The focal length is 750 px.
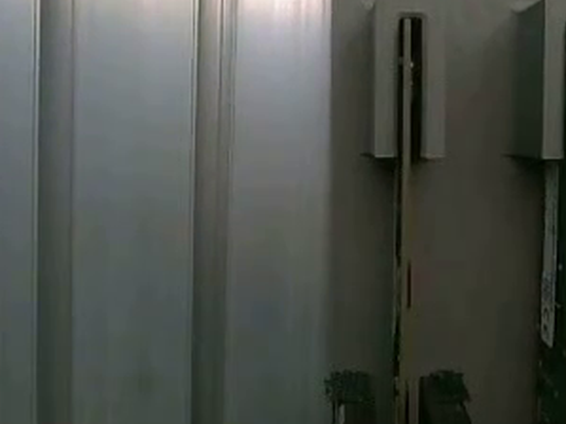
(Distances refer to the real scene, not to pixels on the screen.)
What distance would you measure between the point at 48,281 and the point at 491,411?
11.5 centimetres

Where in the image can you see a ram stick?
[407, 226]

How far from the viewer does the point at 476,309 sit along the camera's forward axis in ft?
0.600

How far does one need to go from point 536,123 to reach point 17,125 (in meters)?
0.126

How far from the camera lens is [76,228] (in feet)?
0.631

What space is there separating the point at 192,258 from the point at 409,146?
65 mm

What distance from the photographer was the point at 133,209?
0.626ft

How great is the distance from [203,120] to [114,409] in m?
0.077

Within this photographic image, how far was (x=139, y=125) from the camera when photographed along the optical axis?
0.619 feet

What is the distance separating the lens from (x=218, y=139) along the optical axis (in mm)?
189

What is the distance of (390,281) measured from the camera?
0.606 feet

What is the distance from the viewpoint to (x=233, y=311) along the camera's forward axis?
0.627ft

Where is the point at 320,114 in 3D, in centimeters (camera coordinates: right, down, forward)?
(1.0, -2.4, 18.5)

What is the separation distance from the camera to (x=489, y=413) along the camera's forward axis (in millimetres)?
185

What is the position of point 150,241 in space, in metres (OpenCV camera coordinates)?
(-0.033, 0.007, 0.191)
